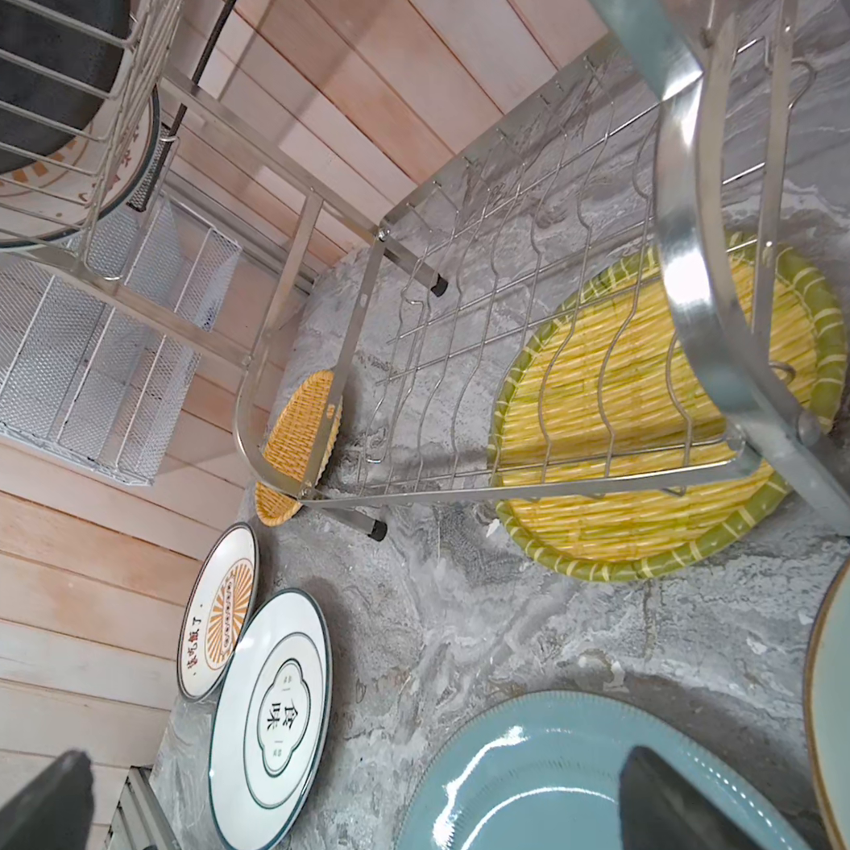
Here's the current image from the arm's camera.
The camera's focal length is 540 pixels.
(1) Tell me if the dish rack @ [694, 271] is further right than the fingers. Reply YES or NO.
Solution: YES
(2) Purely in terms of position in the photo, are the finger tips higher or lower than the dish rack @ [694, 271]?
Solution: The finger tips are lower in the photo.
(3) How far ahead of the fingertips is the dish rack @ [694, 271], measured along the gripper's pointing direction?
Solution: The dish rack @ [694, 271] lies ahead of the gripper tips, along the gripper axis, by 8.8 cm.
